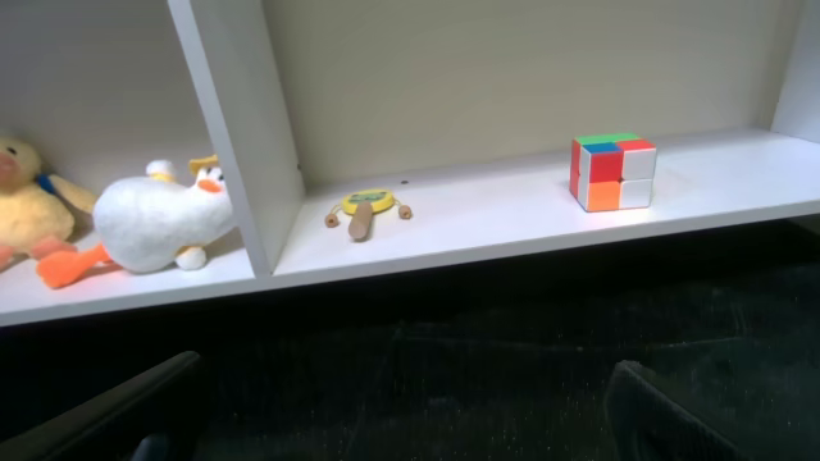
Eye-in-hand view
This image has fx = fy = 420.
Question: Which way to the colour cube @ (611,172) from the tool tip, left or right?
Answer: Right

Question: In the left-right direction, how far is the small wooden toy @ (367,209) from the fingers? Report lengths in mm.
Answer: Left by 41 mm

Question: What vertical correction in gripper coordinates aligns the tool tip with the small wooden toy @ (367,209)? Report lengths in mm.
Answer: Down by 83 mm

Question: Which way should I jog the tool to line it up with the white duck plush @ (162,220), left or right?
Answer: Left

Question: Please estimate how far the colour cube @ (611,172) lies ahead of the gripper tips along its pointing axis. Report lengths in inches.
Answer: Around 9.4 in

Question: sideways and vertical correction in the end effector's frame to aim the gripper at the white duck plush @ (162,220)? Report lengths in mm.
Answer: Left by 182 mm, down by 61 mm

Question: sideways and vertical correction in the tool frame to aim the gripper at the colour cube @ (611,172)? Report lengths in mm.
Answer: Right by 153 mm, down by 37 mm

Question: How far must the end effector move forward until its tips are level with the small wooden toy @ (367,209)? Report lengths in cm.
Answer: Around 26.5 cm

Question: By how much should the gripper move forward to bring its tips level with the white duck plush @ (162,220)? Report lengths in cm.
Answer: Around 19.5 cm

